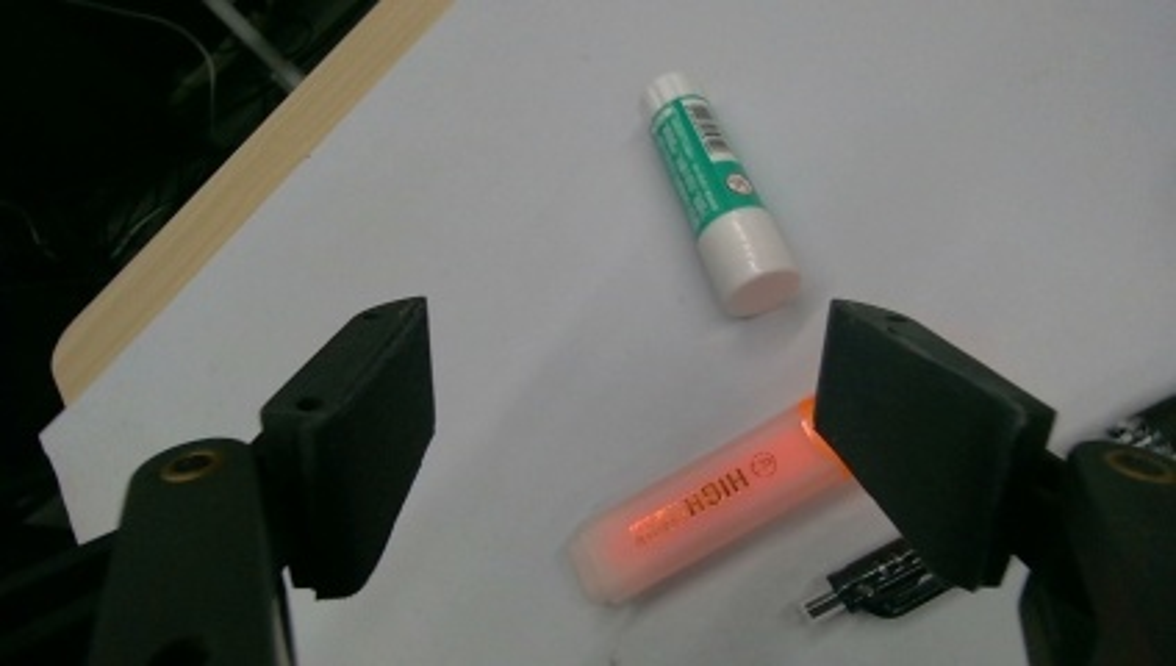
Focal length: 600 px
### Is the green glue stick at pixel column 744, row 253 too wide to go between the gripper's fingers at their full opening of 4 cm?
Nope

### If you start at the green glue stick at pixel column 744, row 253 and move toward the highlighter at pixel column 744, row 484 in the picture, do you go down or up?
down

